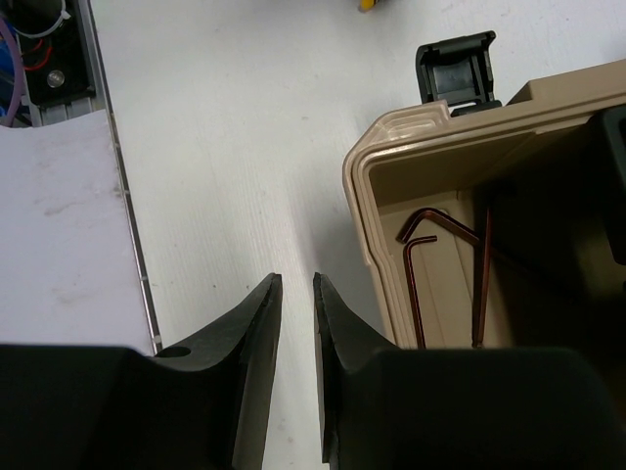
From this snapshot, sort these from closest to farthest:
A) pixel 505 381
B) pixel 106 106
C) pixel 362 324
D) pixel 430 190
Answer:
pixel 505 381 → pixel 362 324 → pixel 430 190 → pixel 106 106

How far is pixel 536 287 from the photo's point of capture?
37.6 centimetres

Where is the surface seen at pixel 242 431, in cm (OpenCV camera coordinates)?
(-1.3, 3.4, 6.8)

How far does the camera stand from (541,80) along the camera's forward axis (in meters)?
0.226

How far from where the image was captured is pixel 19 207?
0.413 metres

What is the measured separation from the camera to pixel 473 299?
0.379 m

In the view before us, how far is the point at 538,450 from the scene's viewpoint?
2.9 cm

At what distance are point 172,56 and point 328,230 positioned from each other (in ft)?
0.857

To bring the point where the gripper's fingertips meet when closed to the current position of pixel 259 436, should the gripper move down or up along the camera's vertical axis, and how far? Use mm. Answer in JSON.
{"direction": "down", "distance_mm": 31}

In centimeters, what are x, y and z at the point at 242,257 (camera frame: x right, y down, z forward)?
(-7.4, 1.7, 39.8)

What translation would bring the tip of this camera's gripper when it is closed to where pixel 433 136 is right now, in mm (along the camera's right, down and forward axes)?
(77, -77, 73)

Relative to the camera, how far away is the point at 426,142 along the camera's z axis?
22.5 centimetres

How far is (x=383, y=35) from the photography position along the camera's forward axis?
41.2 centimetres

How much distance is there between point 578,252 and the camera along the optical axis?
0.375 metres

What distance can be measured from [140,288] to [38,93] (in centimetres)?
24.6

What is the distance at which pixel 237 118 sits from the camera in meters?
0.412

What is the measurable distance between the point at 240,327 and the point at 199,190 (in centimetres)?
34.0

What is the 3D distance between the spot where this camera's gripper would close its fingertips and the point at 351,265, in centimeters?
24.6

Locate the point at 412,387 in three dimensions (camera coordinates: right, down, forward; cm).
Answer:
(0.8, 1.2, 3.2)

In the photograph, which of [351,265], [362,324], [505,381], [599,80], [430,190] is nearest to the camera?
[505,381]

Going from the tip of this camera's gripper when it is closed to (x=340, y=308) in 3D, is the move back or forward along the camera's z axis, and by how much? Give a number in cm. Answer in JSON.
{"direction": "back", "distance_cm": 4.2}

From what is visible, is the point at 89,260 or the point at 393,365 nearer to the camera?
the point at 393,365

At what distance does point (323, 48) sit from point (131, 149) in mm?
236

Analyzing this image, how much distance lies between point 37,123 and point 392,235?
16.11 inches

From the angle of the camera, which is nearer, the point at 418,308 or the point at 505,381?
the point at 505,381

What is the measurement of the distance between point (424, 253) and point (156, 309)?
11.12 inches
